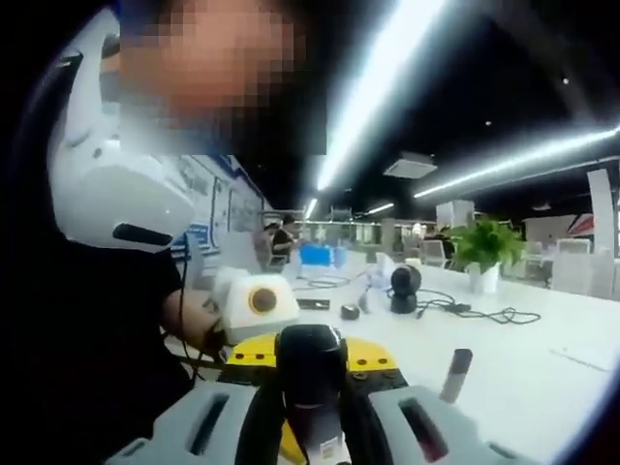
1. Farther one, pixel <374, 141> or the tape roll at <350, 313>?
Pixel <374, 141> sits farther back.
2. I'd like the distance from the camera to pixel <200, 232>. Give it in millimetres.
The depth is 2177 mm.
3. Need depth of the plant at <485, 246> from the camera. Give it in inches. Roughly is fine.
I'd say 23 in.
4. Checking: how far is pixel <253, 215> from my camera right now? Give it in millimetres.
Approximately 4718 mm.
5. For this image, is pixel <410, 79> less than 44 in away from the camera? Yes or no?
no
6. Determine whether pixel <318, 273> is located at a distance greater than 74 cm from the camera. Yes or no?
yes
